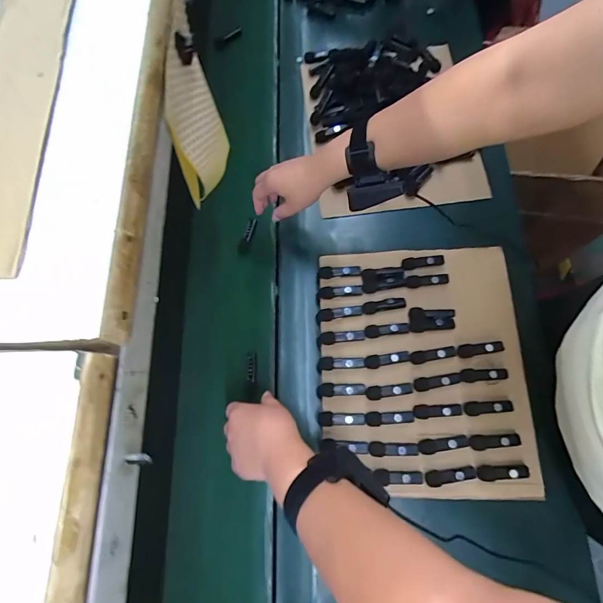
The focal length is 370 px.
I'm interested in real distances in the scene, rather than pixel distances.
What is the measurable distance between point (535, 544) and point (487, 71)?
1.844ft

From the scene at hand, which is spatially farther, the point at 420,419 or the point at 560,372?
the point at 420,419

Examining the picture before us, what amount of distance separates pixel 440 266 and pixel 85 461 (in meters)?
0.544

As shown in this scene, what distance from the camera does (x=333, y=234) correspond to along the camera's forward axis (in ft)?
2.095

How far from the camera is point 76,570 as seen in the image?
12.2cm

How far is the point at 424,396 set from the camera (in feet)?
1.721

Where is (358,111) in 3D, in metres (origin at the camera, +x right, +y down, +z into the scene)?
(0.101, -0.337, 0.642)

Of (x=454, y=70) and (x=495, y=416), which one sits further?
(x=495, y=416)

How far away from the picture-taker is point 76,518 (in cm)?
12.3

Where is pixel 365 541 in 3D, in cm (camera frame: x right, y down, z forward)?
(4.6, 17.3, 27.2)

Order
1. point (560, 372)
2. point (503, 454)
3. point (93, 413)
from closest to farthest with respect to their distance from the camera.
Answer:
point (93, 413) < point (560, 372) < point (503, 454)

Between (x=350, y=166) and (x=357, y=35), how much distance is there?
22.09 inches

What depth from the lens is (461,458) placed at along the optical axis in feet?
1.665

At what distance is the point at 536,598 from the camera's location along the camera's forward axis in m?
0.224

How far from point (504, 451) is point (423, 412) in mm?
115

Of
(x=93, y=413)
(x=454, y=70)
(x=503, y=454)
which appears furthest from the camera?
(x=503, y=454)

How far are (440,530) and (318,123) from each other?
68.4 centimetres

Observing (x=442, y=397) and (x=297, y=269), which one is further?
(x=297, y=269)

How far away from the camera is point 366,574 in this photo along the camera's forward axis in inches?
9.62

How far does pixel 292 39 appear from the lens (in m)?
0.787

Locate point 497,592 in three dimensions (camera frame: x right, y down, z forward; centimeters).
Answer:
(11.9, 17.6, 23.2)

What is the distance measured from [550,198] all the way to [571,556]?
25.39 inches

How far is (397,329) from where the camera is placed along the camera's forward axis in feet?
1.800
